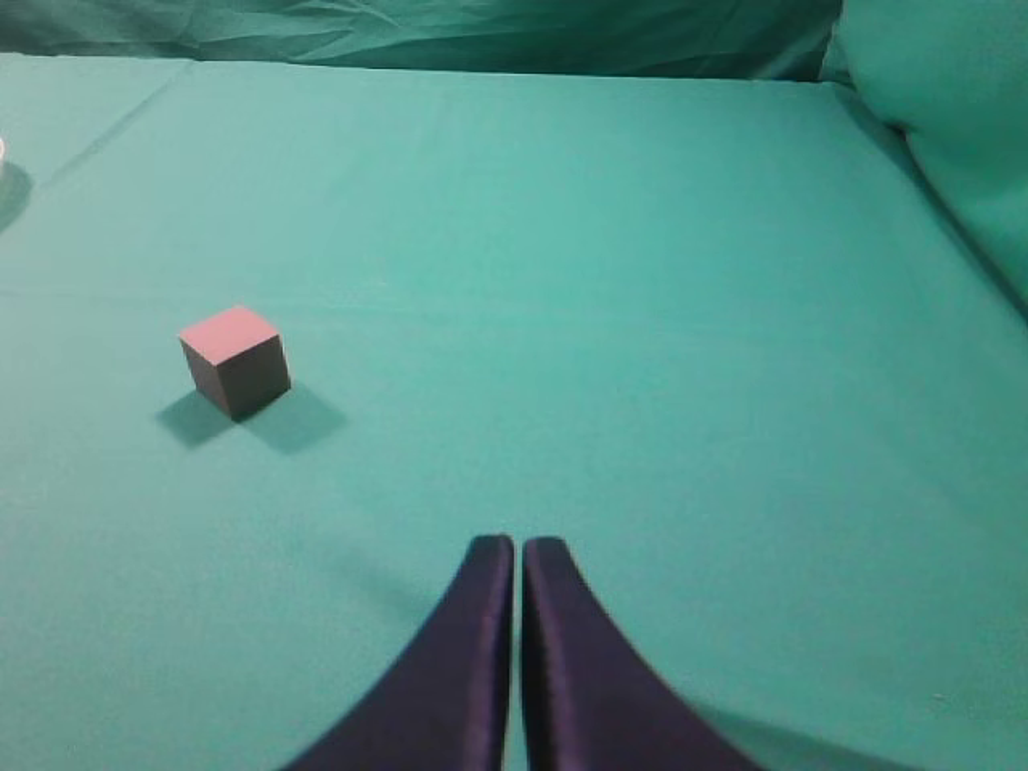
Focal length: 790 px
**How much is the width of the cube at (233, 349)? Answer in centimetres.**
4.0 cm.

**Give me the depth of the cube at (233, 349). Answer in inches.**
12.8 in.

